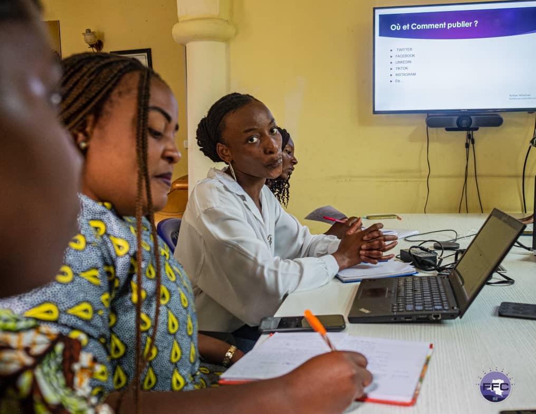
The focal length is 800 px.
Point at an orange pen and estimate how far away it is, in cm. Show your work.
Pixel: (317, 327)
Opposite edges: (305, 310), (335, 350)
Size in pixels = √((335 - 305)² + (350 - 310)²) = 50 px
Real size ≈ 7.8 cm
Depth = focal length · real size / size in pixels = 800 · 7.8 / 50 = 124.8 cm
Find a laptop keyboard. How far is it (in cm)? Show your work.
Pixel: (420, 295)
Opposite edges: (396, 295), (446, 295)
Size in pixels = 446 - 396 = 50 px
Real size ≈ 9.6 cm
Depth = focal length · real size / size in pixels = 800 · 9.6 / 50 = 153.6 cm
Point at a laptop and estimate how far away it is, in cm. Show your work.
Pixel: (438, 287)
Opposite edges: (351, 322), (523, 228)
Size in pixels = √((523 - 351)² + (322 - 228)²) = 196 px
Real size ≈ 37.6 cm
Depth = focal length · real size / size in pixels = 800 · 37.6 / 196 = 153.5 cm
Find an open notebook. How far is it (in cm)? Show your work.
Pixel: (380, 356)
Opposite edges: (224, 372), (425, 367)
Size in pixels = √((425 - 224)² + (372 - 367)²) = 201 px
Real size ≈ 31.9 cm
Depth = focal length · real size / size in pixels = 800 · 31.9 / 201 = 127.0 cm
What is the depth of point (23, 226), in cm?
75.0
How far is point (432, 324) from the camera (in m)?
1.445
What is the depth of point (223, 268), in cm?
180.5
